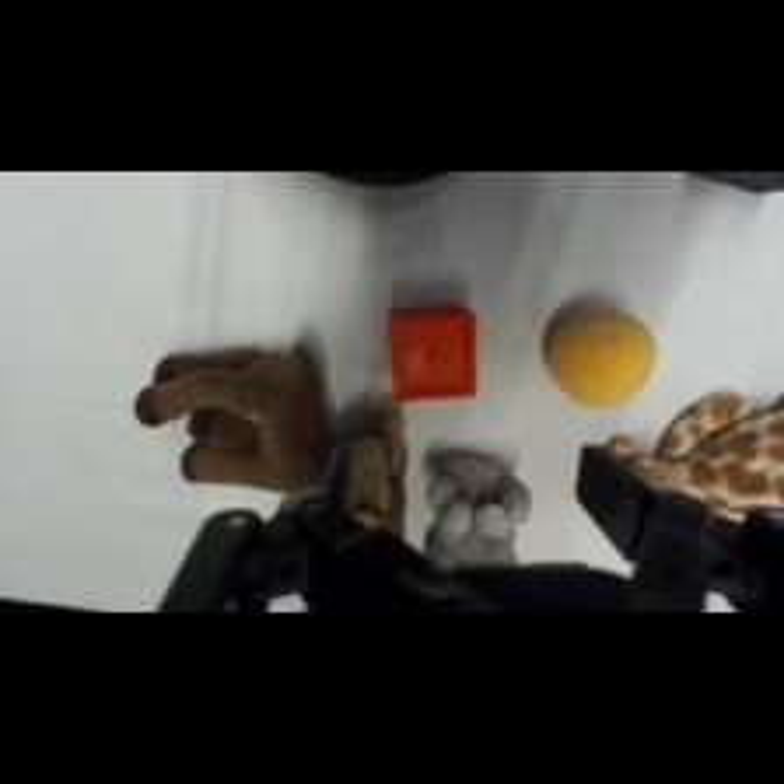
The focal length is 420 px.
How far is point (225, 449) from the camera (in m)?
0.339
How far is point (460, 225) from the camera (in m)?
0.305
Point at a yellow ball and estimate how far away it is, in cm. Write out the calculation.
Position in the image: (600, 362)
Edge pixels: (603, 313), (603, 404)
Size in the image = 404 - 313 = 91 px
Real size ≈ 6.2 cm
Depth = focal length × real size / size in the image = 420 × 6.2 / 91 = 28.6 cm
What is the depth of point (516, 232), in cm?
30.6
